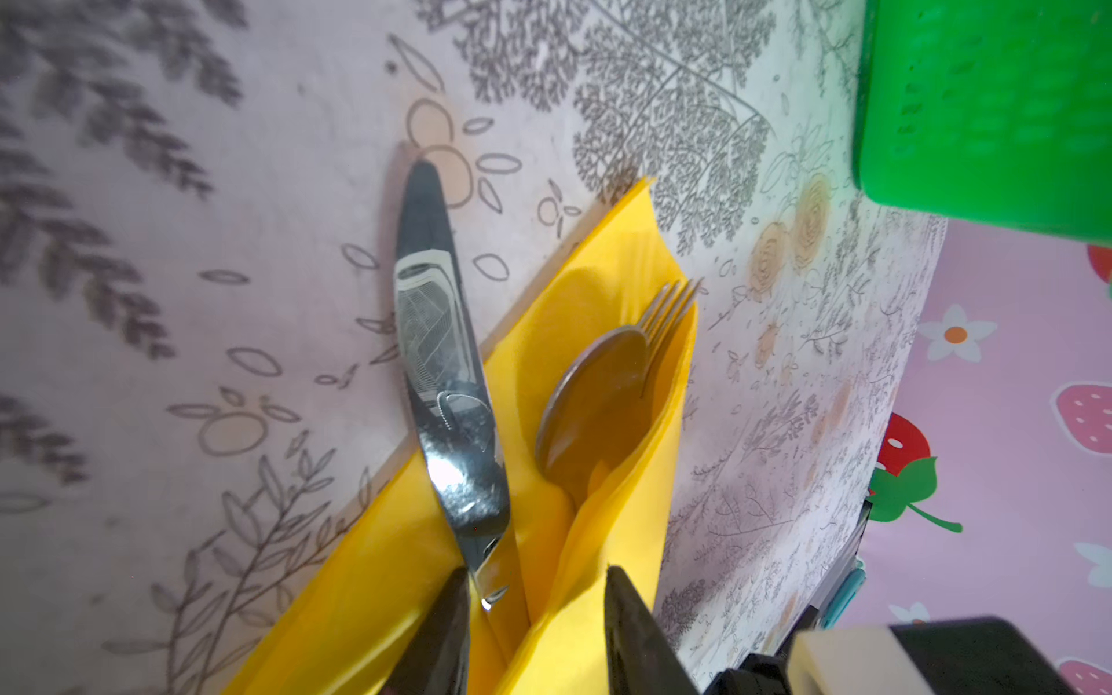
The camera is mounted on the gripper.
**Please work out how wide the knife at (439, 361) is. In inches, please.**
0.6

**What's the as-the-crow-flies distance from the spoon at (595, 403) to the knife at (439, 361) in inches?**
1.8

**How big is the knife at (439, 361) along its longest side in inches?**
4.1

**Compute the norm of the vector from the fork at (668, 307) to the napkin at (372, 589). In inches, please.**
3.9

